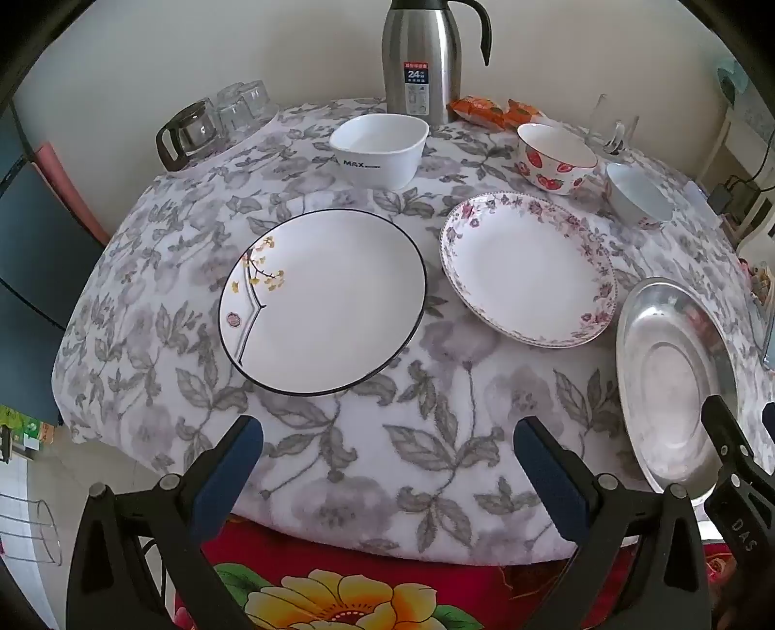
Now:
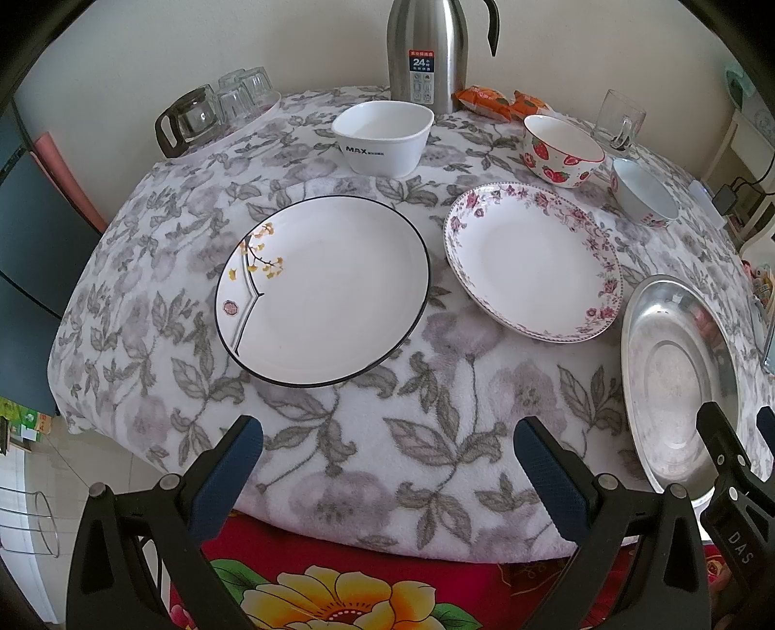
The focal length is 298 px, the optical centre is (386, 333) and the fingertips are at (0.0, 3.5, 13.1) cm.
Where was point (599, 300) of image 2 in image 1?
[594, 305]
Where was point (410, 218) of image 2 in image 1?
[406, 230]
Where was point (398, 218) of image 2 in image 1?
[395, 231]
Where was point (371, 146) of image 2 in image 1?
[368, 159]
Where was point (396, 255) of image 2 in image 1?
[393, 267]
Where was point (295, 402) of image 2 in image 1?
[297, 410]
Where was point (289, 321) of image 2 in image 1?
[290, 332]
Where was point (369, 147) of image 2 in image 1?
[366, 160]
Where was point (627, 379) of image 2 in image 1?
[623, 381]
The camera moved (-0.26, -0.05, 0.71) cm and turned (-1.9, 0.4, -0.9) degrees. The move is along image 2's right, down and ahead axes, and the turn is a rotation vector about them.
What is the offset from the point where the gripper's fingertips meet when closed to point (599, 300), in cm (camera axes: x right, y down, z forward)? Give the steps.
In image 1: (594, 305)
Lens distortion: too large to triangulate
Depth by eye ≈ 22.3 cm
Right of the camera ≈ 19.8 cm
Down from the camera ≈ -3.0 cm
Offset = (right, down, depth) - fingertips = (19.8, -3.0, 22.3) - (0.0, 3.5, 13.1) = (19.8, -6.5, 9.2) cm
Between the fingers? no
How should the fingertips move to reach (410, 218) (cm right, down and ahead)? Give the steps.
In image 1: (406, 230)
Lens distortion: small
Without the rotation = (406, 230) rotated by (1.9, -0.4, 0.9) degrees = (406, 219)
Disparity in x = 406 - 410 = -4 px, too small to triangulate
Depth by eye ≈ 28.2 cm
Right of the camera ≈ 2.4 cm
Down from the camera ≈ -11.5 cm
Offset = (right, down, depth) - fingertips = (2.4, -11.5, 28.2) - (0.0, 3.5, 13.1) = (2.4, -15.0, 15.1) cm
Between the fingers? no
